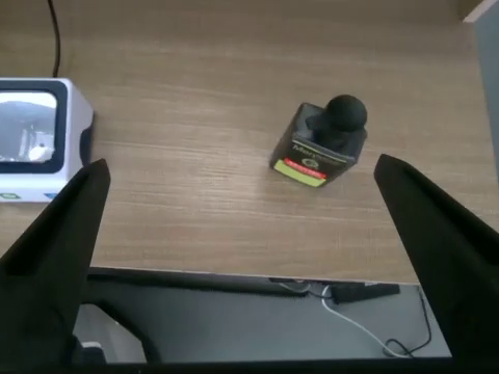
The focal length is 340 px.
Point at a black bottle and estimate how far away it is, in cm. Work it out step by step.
Location: (317, 151)
Edges: (291, 122), (358, 155)
Span in pixels = √((358 - 291)² + (155 - 122)²) = 75 px
Real span ≈ 6.2 cm
Depth = focal length × real span / span in pixels = 340 × 6.2 / 75 = 28.1 cm
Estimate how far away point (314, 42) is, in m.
0.432
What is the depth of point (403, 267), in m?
0.364
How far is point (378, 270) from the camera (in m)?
0.362
